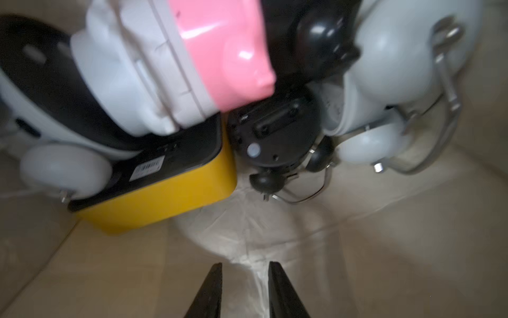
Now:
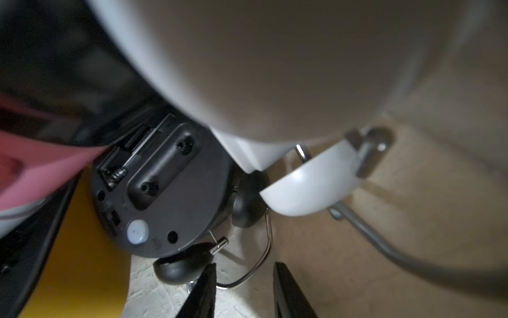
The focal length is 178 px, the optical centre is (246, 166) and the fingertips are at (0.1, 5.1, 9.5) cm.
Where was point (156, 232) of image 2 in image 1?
[265, 153]
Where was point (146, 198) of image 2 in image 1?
[261, 135]
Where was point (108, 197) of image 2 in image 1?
[238, 128]
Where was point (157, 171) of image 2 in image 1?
[271, 122]
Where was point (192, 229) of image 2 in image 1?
[288, 156]
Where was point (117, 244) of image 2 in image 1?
[239, 154]
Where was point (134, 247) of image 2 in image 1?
[249, 158]
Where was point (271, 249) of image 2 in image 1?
[325, 187]
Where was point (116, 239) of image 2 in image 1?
[238, 151]
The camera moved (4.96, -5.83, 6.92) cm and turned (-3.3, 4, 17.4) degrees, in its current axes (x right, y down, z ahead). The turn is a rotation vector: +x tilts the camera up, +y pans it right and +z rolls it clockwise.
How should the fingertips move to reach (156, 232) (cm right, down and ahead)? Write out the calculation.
In image 1: (265, 153)
Lens distortion: small
Corrected for the turn = (265, 153) rotated by (3.3, -4, -17.4) degrees = (246, 140)
Disparity in y = 140 - 232 = -92 px
Pixels from centre = 140 - 166 = -26 px
Depth = (focal length * move down - pixels from centre * move ahead) / disparity = (178 * (-5.83) - (-26) * 6.92) / (-92) = (-1037.74 - (-179.92)) / (-92) = -857.82 / (-92) = 9.3 cm
Right of the camera: about -4.7 cm
Down from the camera: about 3.2 cm
Offset = (right, down, depth) - fingertips = (-4.7, 3.2, 9.3) - (0.1, 5.1, 9.5) = (-4.8, -1.9, -0.2) cm
Between the fingers? maybe
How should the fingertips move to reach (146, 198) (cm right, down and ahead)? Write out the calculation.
In image 1: (261, 135)
Lens distortion: small
Corrected for the turn = (261, 135) rotated by (3.3, -4, -17.4) degrees = (237, 123)
Disparity in x = 237 - 146 = 91 px
Pixels from centre = 237 - 246 = -9 px
Depth = (focal length * move right - pixels from centre * move ahead) / disparity = (178 * 4.96 - (-9) * 6.92) / 91 = (882.88 - (-62.28)) / 91 = 945.16 / 91 = 10.4 cm
Right of the camera: about -5.8 cm
Down from the camera: about 1.7 cm
Offset = (right, down, depth) - fingertips = (-5.8, 1.7, 10.4) - (0.1, 5.1, 9.5) = (-5.9, -3.4, 0.9) cm
Between the fingers? no
